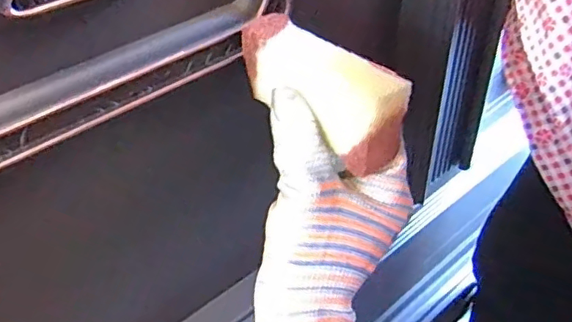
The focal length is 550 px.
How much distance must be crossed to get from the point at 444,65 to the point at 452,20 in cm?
3.4

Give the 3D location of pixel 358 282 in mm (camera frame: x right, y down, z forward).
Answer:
(34, 57, 261)

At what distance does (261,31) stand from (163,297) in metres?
0.21

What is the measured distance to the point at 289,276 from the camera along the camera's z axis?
0.25 m

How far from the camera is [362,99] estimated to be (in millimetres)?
251

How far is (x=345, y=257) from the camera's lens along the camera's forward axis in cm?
25.4

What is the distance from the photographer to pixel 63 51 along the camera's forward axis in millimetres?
236

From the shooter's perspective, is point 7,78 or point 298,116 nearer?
point 7,78

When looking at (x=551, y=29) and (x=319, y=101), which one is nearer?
(x=319, y=101)

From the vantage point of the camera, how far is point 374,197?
0.869 ft

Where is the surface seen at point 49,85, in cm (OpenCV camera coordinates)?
(-9.8, -3.1, 23.1)

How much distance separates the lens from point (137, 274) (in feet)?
1.25

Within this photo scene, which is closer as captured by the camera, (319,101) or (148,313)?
(319,101)

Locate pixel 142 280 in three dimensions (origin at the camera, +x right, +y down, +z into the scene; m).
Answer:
(-0.098, 0.082, 0.380)

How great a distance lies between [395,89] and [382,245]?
76mm

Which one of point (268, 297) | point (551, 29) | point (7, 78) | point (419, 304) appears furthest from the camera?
point (419, 304)

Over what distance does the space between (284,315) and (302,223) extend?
0.04 metres

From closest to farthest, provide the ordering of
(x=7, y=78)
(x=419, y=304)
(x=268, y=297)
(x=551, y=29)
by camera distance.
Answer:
(x=7, y=78), (x=268, y=297), (x=551, y=29), (x=419, y=304)

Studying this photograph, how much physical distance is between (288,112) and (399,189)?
0.215 feet

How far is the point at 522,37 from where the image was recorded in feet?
1.28

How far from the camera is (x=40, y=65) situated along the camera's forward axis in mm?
234

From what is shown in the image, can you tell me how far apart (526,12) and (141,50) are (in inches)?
10.66

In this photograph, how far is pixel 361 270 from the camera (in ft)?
0.85
